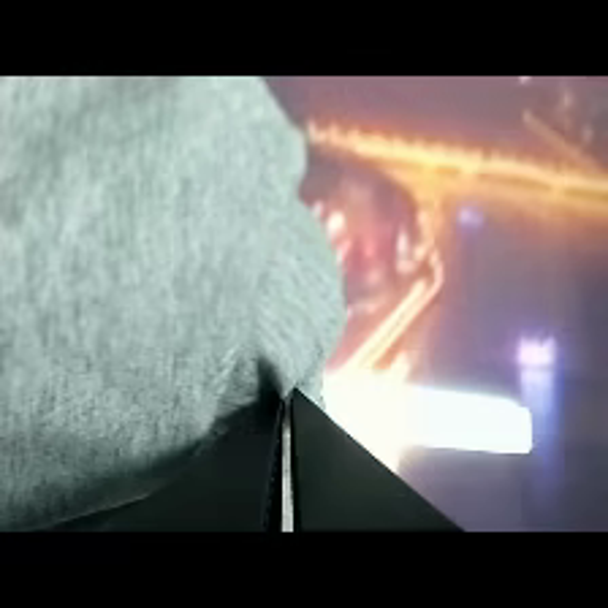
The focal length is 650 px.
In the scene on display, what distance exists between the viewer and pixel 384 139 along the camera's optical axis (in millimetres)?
231

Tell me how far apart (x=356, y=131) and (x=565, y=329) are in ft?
0.338

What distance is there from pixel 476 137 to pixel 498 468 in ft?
0.392

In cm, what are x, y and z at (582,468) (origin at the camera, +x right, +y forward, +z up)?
(10.3, 22.4, -5.3)

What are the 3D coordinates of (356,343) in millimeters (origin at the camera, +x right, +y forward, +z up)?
(24, 213, -9)

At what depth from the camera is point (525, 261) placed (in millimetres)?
236

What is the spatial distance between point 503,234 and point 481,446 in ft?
0.250

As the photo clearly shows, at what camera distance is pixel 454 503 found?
0.692ft

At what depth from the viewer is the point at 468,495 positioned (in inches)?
8.37

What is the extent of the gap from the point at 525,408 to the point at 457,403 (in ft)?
0.084

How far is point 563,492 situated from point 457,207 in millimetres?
105

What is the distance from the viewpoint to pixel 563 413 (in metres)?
0.227

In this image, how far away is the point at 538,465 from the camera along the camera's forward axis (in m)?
0.221

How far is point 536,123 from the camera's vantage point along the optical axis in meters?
0.249

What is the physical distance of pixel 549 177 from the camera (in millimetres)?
245

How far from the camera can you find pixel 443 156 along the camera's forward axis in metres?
0.236

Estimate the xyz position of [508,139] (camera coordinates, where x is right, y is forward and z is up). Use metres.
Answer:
(0.084, 0.244, 0.066)
